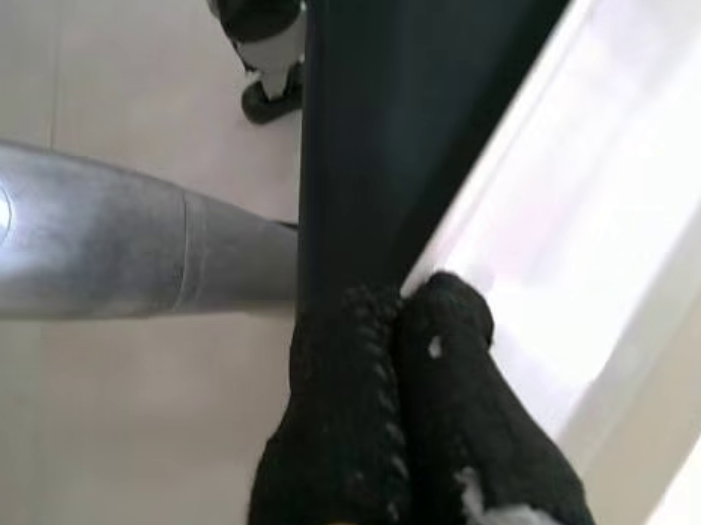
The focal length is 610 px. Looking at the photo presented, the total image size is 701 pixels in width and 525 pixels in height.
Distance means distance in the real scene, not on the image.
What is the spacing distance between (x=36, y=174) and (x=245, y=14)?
0.994 ft

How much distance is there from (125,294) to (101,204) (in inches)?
2.22

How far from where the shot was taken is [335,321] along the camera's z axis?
78 millimetres

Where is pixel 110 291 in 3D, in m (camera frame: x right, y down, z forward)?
(-0.133, 0.016, 0.330)

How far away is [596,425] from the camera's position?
0.166 metres

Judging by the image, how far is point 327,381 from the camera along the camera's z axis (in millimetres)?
67

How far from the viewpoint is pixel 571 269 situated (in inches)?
6.22

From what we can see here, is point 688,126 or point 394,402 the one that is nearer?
point 394,402

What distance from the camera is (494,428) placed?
6.6cm

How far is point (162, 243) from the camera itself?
355 millimetres

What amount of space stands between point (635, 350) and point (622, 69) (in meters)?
0.075

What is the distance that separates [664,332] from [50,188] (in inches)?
10.49

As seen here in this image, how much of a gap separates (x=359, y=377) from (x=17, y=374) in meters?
0.880

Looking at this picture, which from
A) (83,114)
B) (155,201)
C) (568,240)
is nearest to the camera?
(568,240)

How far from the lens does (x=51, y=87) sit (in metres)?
0.848

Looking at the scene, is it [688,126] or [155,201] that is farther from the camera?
[155,201]

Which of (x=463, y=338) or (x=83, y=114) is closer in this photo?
(x=463, y=338)

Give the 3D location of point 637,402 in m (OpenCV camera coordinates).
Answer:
(0.079, 0.039, 0.169)

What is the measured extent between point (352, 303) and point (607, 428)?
117mm

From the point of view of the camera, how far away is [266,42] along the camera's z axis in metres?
0.560

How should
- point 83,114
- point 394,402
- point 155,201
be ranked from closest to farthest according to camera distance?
point 394,402, point 155,201, point 83,114

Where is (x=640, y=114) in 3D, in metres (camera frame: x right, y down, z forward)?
(0.077, -0.039, 0.164)

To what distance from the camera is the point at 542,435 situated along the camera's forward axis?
0.068m
